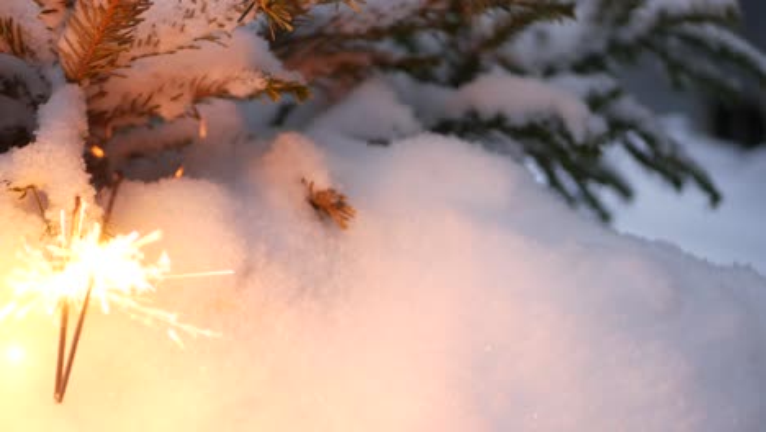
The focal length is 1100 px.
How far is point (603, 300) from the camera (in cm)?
79.4
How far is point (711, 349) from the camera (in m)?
0.777
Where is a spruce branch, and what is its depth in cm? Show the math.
Pixel: (329, 203)
Endpoints: (301, 182), (351, 220)
Size in the image = √((351 − 301)² + (220 − 182)²) = 63 px
True size ≈ 4.5 cm
Depth = focal length × true size / size in the image = 1100 × 4.5 / 63 = 78.6 cm
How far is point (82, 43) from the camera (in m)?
0.715
